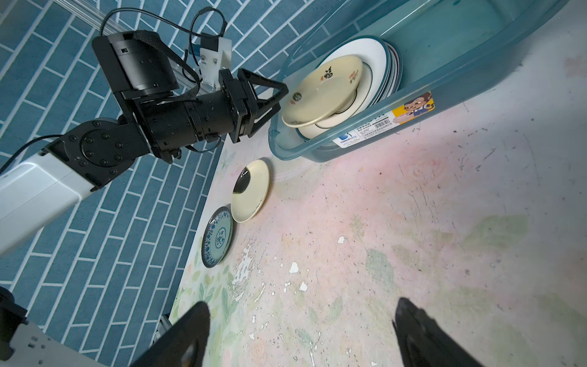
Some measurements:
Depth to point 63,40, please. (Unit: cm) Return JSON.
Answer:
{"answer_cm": 53.8}
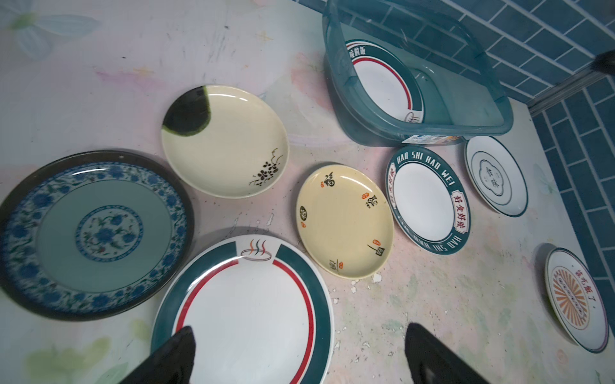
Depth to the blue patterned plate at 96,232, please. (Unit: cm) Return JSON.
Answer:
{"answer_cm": 20.9}
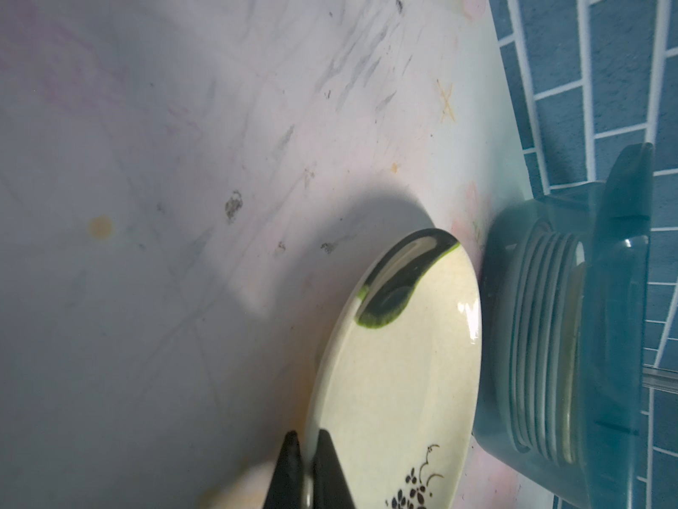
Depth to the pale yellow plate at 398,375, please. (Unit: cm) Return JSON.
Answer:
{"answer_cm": 13.5}
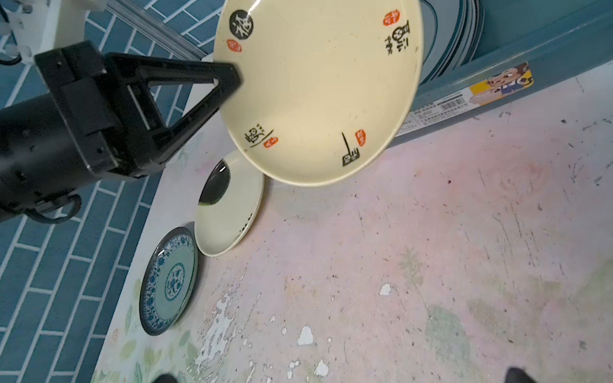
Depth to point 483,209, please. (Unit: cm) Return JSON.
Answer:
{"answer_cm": 27.8}
